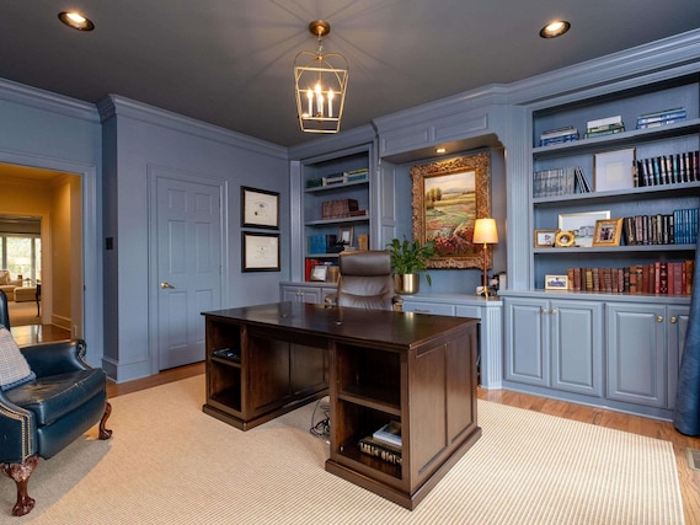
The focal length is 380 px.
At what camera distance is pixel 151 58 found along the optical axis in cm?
285

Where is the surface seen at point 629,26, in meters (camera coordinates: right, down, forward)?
(1.81, -1.53, 2.45)

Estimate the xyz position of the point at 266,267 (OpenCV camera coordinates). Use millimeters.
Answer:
(-1076, 64, 4935)

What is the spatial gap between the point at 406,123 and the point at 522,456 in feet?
10.0

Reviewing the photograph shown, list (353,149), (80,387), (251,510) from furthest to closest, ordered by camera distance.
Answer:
(353,149) > (80,387) > (251,510)

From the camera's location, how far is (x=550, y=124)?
11.3 feet

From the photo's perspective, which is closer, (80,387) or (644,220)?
(80,387)

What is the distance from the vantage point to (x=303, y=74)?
10.2 feet

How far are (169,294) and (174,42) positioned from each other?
7.76 ft

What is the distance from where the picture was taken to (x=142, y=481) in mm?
1958

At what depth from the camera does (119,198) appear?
3609 millimetres

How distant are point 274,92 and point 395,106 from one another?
1.16 meters

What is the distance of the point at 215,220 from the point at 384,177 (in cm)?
198

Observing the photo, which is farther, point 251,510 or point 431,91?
point 431,91

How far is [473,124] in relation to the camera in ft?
11.2

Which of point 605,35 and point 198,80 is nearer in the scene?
point 605,35

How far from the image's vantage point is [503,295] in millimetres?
3227

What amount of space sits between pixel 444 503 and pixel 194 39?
314cm

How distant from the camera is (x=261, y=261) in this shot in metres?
4.88

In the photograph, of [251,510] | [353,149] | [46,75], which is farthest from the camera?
[353,149]

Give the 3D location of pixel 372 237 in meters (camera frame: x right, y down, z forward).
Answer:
(0.25, -0.27, 4.26)

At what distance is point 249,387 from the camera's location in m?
2.55

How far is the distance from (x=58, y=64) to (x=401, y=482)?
3.73 meters
